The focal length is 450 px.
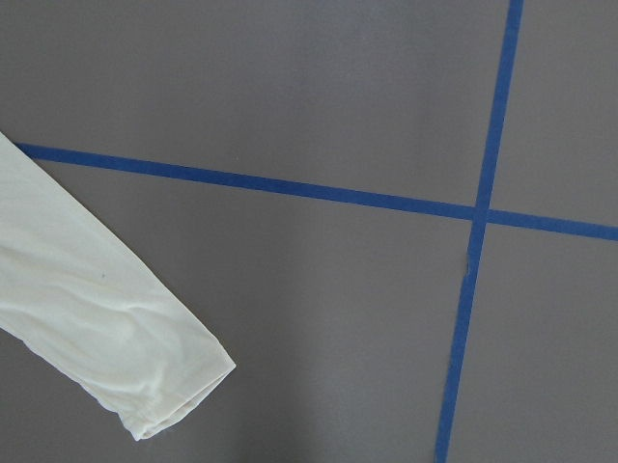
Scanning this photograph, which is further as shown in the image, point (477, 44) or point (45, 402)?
point (45, 402)

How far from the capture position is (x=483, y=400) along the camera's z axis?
329mm

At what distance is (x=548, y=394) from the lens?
1.072ft

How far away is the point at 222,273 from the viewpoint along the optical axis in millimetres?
332

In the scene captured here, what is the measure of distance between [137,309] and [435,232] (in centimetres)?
22.6

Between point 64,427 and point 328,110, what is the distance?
31.5 centimetres

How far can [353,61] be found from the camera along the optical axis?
1.055 ft

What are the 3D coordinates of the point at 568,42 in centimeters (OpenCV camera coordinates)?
(18.3, -13.3, 31.5)

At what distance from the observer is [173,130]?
0.33m

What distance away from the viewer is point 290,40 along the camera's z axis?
0.32 meters

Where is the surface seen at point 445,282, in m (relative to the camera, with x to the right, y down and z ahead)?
(0.099, 0.038, 0.326)

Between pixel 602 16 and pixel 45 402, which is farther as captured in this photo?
pixel 45 402

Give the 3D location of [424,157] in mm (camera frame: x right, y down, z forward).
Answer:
(82, -52, 323)

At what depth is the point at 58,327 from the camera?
0.33 meters

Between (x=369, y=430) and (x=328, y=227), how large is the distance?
0.15 meters

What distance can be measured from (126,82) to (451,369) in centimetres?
31.9

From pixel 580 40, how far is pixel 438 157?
0.13 m

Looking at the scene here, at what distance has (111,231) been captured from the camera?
33.4 cm

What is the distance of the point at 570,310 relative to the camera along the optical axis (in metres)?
0.32

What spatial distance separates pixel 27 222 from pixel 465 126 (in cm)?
33.1
